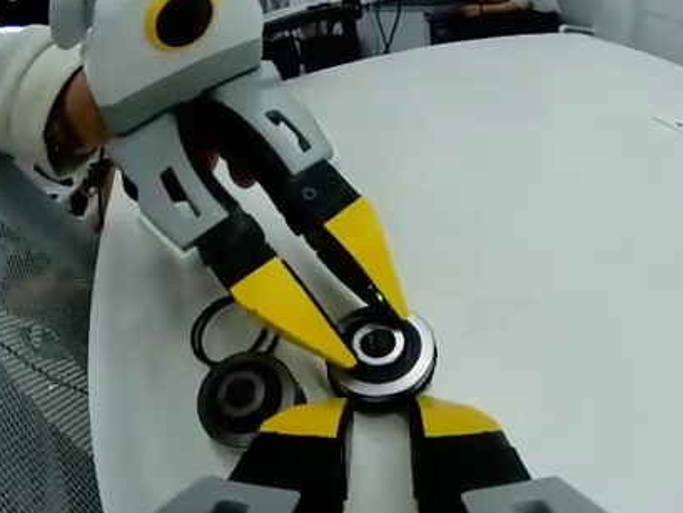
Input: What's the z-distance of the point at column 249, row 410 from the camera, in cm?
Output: Approximately 11.5 cm
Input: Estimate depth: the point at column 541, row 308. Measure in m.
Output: Approximately 0.143 m
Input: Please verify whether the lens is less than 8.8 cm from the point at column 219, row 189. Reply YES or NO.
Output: NO
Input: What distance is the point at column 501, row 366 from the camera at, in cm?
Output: Approximately 12.8 cm
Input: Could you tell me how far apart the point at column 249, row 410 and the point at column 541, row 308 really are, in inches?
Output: Approximately 5.2 in
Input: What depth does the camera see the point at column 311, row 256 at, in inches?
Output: Approximately 7.8 in
